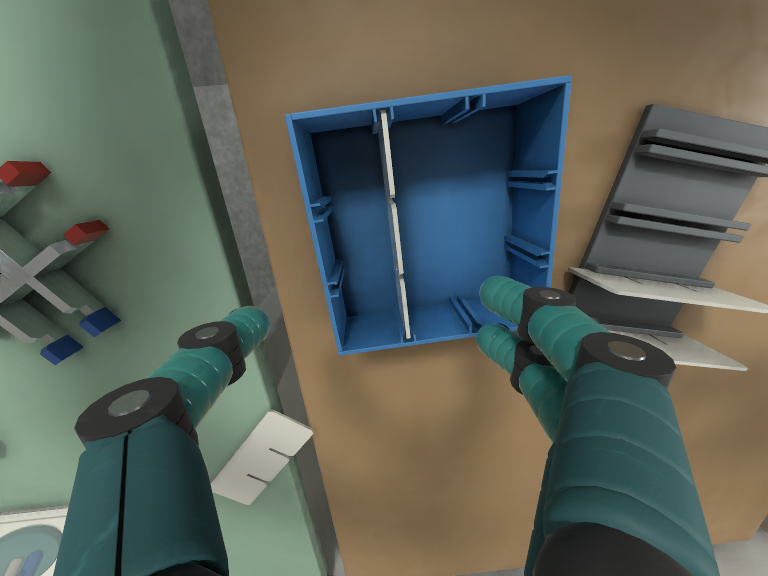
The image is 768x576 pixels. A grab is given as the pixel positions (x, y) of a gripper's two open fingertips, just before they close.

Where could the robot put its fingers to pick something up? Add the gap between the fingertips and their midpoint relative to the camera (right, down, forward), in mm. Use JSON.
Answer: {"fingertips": [[659, 246], [685, 195]], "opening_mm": 36, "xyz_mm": [210, -48, 209]}

